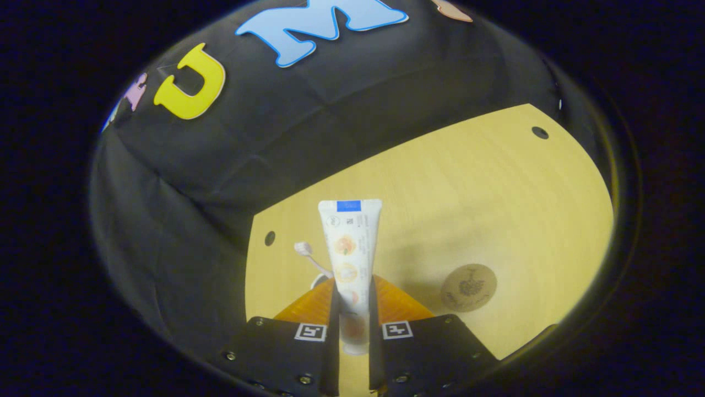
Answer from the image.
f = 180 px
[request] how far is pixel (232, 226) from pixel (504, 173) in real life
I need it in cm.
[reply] 96.8 centimetres.
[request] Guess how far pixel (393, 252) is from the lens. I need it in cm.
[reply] 31.9 centimetres.
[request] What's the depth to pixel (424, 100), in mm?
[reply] 365 millimetres.
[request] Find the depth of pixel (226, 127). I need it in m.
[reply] 0.391 metres.
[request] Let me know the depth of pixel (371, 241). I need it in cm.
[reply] 10.6 centimetres.
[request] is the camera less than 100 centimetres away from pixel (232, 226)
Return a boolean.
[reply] True
